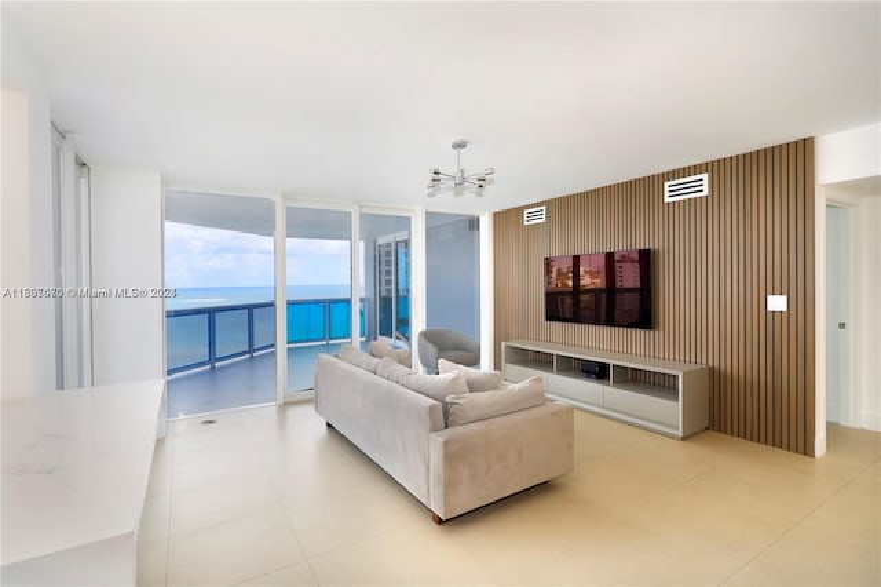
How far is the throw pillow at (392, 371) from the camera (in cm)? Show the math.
Edge pixels: (379, 360), (411, 375)
True size ≈ 27.8 cm
Size in pixels = √((411 − 379)² + (375 − 360)²) = 35 px
Focal length ≈ 430 px
Distance = focal length × true size / size in pixels = 430 × 27.8 / 35 = 341.5 cm
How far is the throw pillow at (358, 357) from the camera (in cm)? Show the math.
Edge pixels: (340, 349), (377, 367)
True size ≈ 38.0 cm
Size in pixels = √((377 − 340)² + (367 − 349)²) = 41 px
Distance = focal length × true size / size in pixels = 430 × 38.0 / 41 = 398.5 cm
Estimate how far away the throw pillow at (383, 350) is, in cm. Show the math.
Edge pixels: (368, 349), (395, 349)
True size ≈ 27.0 cm
Size in pixels = 395 − 368 = 27 px
Distance = focal length × true size / size in pixels = 430 × 27.0 / 27 = 430.0 cm
